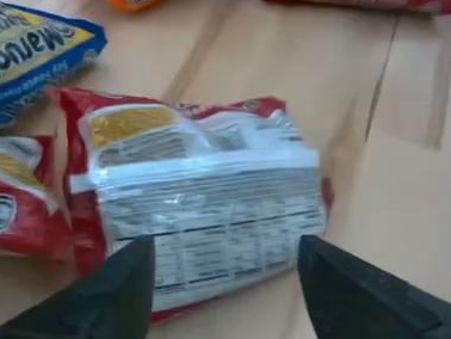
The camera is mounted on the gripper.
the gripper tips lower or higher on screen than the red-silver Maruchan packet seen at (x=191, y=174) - lower
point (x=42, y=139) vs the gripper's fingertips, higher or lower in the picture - higher
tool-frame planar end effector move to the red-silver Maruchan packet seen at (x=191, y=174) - left: 0.4 inches / up: 0.1 inches
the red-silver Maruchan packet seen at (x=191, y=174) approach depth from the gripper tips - 2.4 inches
